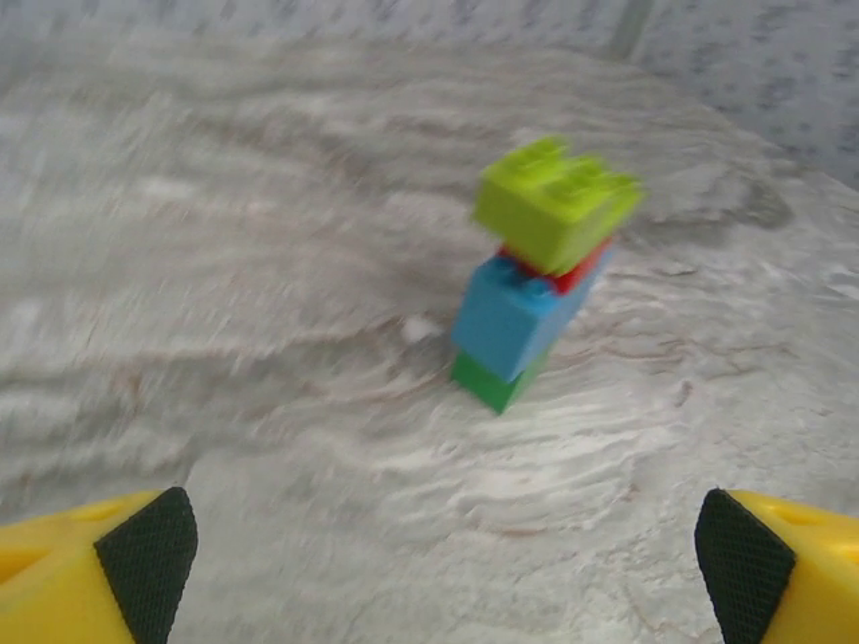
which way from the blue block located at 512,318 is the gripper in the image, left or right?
left
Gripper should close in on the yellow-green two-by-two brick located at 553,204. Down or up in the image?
up
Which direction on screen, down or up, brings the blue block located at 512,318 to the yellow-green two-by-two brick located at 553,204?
up
